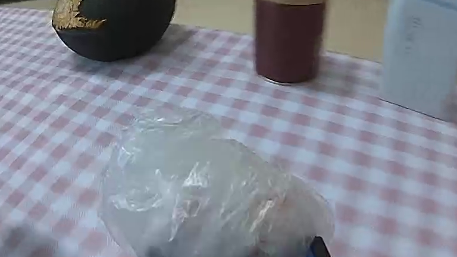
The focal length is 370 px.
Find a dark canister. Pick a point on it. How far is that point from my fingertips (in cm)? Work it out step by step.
Where the fingertips would meet: at (237, 252), depth: about 12.9 cm
Dark canister: at (288, 11), depth: about 30.2 cm
Ahead = object depth - fingertip depth = 30.2 - 12.9 = 17.3 cm
Right of the fingertips: about 4.6 cm
Down from the fingertips: about -15.9 cm
Straight-line distance = sqrt(ahead^2 + right^2 + down^2) = sqrt(17.3^2 + 4.6^2 + (-15.9)^2) = 23.9 cm
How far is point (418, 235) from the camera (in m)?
0.218
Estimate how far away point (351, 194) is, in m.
0.247
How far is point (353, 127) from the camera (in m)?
0.300
